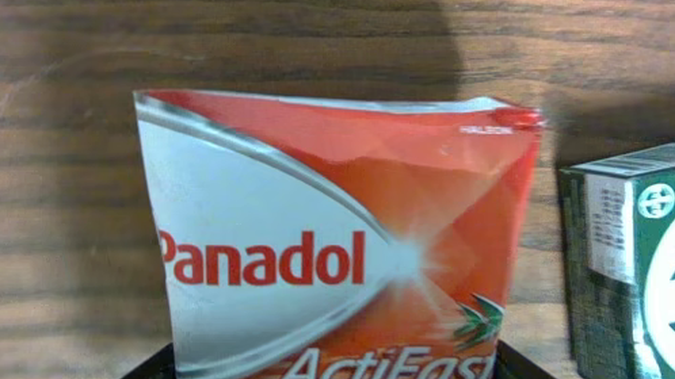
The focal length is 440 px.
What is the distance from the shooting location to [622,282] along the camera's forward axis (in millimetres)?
103

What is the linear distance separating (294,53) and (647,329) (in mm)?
105

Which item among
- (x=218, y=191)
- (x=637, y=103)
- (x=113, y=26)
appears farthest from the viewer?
(x=637, y=103)

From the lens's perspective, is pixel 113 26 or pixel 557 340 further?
pixel 557 340

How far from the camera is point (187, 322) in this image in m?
0.070

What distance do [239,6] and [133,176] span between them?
0.047 m

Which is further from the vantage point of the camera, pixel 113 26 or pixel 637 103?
pixel 637 103

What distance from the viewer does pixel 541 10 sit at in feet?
0.371

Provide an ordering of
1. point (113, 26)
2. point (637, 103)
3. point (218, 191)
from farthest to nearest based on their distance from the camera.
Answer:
1. point (637, 103)
2. point (113, 26)
3. point (218, 191)

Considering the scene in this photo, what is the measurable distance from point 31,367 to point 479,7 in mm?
147

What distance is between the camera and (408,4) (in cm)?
10.7

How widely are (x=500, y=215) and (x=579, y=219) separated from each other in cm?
5.7

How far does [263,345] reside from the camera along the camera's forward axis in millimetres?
71

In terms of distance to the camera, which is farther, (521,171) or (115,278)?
(115,278)

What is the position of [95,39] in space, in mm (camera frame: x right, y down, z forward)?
(-54, -33, 97)

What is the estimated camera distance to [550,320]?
13.0cm

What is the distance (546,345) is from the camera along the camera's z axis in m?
0.132

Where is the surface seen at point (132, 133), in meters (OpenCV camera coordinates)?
(-0.048, -0.013, 0.101)

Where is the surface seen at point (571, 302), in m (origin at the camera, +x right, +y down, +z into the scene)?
(0.067, 0.033, 0.126)

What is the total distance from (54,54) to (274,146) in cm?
6.7

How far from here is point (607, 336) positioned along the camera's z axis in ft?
0.370

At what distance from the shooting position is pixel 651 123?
4.86 inches

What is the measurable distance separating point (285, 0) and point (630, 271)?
101 millimetres
